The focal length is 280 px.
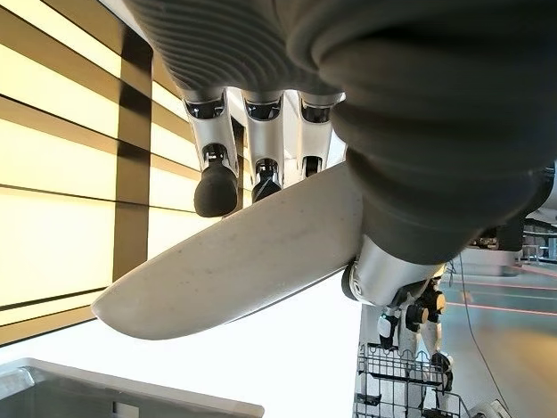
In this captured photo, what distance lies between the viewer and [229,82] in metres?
0.102

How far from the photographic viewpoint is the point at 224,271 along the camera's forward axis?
0.329 ft

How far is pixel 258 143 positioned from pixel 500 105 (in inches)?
4.69

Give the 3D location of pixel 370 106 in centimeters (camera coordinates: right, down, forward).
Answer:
(2.0, -2.2, 6.3)

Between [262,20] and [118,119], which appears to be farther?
[118,119]

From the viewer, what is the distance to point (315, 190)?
105mm

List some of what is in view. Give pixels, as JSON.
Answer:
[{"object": "plate", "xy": [249, 253]}]

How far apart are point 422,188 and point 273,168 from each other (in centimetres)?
10.5

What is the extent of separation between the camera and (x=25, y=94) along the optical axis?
0.737 metres

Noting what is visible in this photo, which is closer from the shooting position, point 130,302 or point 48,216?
point 130,302

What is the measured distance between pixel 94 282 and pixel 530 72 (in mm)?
1059

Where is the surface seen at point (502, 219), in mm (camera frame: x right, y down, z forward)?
(54, 3, 66)

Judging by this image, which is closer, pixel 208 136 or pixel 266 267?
pixel 266 267

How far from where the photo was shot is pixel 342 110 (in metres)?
0.070

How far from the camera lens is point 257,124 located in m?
0.150

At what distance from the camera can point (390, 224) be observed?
0.083 meters

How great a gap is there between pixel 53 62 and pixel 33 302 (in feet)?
2.113

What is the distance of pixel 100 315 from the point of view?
0.109 metres
